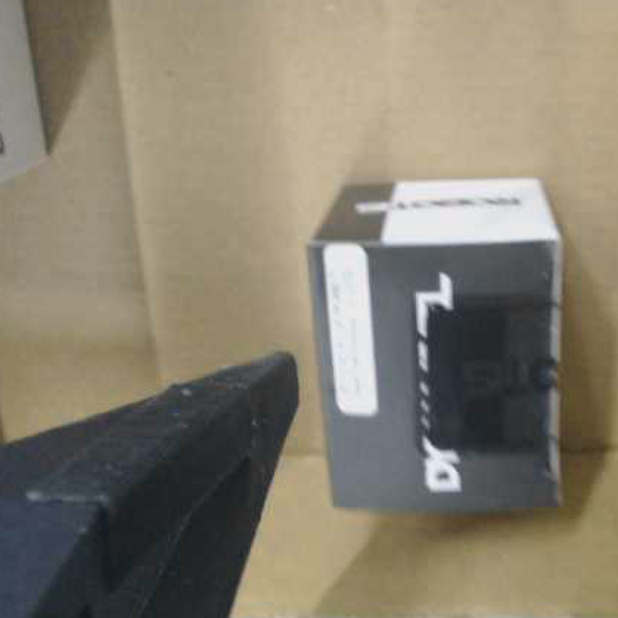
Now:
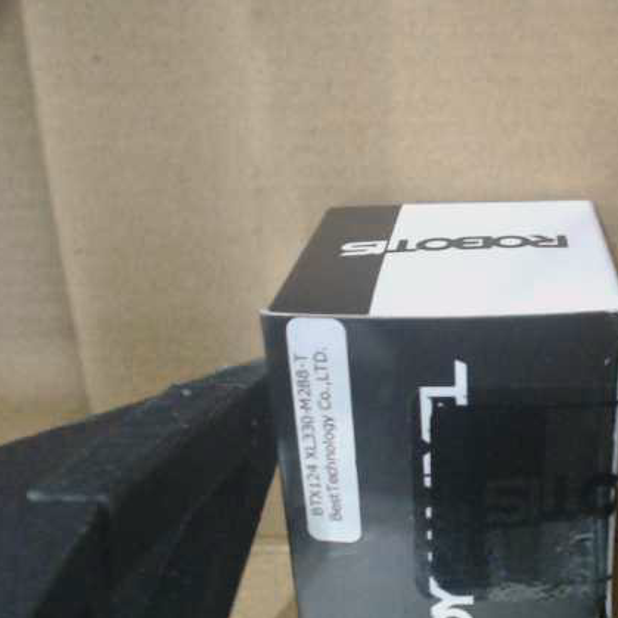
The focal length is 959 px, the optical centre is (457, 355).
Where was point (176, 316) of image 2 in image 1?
[223, 271]
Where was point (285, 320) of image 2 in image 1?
[323, 247]
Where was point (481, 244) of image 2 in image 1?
[457, 203]
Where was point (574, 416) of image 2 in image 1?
[524, 314]
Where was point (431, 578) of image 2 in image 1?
[425, 438]
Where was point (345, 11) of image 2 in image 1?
[356, 38]
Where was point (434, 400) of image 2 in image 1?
[427, 304]
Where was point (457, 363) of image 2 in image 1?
[443, 276]
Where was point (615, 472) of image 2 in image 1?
[553, 357]
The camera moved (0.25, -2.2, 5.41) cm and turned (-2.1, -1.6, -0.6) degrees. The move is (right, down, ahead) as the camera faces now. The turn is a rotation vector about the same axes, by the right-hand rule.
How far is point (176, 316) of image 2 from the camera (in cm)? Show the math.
Same point in image 1: (223, 271)
Lens distortion: small
Without the rotation = (223, 271) rotated by (2.1, 1.6, 0.6) degrees = (251, 234)
Shift in y = 234 - 316 = -82 px
Pixels from centre = 234 - 355 = -121 px
Depth = (focal length * move down - pixels from centre * move ahead) / shift = (959 * (-2.2) - (-121) * 5.41) / (-82) = (-2109.8 - (-654.61)) / (-82) = -1455.19 / (-82) = 17.7 cm
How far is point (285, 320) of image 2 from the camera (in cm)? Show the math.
Same point in image 1: (323, 247)
Lens distortion: small
Without the rotation = (323, 247) rotated by (2.1, 1.6, 0.6) degrees = (351, 210)
Shift in y = 210 - 320 = -110 px
Pixels from centre = 210 - 355 = -145 px
Depth = (focal length * move down - pixels from centre * move ahead) / shift = (959 * (-2.2) - (-145) * 5.41) / (-110) = (-2109.8 - (-784.45)) / (-110) = -1325.35 / (-110) = 12.0 cm
